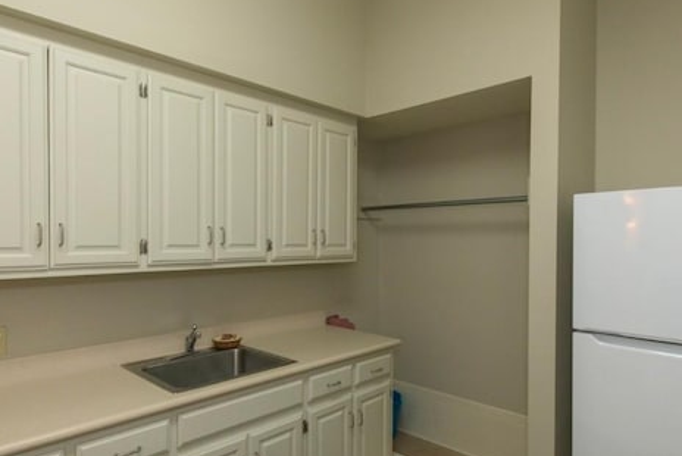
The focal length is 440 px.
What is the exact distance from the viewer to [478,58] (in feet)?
7.90

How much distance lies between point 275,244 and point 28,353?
1206 mm

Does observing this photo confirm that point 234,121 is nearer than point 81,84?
No

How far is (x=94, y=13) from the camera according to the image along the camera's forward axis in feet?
5.88

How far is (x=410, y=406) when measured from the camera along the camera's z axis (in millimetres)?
3448

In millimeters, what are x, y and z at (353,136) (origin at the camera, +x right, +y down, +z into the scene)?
(82, -592, 2898)

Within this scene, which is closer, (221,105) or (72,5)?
(72,5)

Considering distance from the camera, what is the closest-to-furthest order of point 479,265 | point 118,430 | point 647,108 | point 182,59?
point 118,430
point 182,59
point 647,108
point 479,265

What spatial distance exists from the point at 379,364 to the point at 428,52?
183 centimetres

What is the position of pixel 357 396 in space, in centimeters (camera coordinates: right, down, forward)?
(9, 92, 237)

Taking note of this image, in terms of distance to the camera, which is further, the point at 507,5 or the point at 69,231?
the point at 507,5

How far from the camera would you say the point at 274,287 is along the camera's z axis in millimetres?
2827

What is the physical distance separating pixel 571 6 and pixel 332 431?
247 centimetres

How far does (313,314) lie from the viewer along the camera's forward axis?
3.05 meters

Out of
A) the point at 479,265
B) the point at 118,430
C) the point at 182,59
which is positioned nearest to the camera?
the point at 118,430

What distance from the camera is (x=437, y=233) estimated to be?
3.38 m

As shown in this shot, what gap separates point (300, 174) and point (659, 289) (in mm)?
1771

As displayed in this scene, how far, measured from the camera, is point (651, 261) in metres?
1.65

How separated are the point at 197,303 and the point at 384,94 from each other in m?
1.70

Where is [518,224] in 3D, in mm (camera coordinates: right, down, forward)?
(1191, -21, 2969)

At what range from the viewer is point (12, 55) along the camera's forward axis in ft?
5.29

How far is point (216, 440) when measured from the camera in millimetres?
1781

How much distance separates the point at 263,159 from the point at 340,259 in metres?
0.81
